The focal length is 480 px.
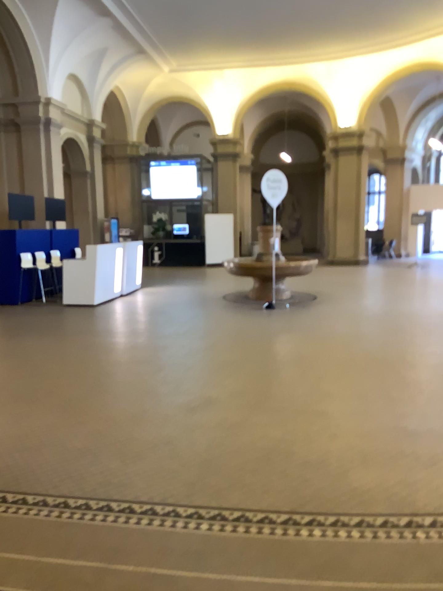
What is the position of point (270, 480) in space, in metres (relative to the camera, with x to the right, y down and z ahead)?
(0.30, 1.14, 2.89)

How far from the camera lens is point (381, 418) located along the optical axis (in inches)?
150

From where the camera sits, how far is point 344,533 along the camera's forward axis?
94.2 inches

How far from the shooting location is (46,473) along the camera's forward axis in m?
2.97

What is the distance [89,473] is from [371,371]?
3048 millimetres

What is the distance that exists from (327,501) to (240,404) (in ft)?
4.98

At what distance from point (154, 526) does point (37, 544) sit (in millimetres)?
561

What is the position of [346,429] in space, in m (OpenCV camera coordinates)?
(0.94, 1.05, 3.61)

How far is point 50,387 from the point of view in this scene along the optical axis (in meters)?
4.51

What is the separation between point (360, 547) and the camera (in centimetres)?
228

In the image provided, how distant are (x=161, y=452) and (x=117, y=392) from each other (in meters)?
1.28

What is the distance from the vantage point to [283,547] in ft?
7.50

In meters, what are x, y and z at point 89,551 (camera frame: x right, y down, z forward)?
(-0.61, 1.23, 2.26)

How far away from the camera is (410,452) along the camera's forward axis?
10.6 ft

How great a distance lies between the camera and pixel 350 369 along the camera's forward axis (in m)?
4.99

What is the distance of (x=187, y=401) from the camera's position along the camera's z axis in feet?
13.7
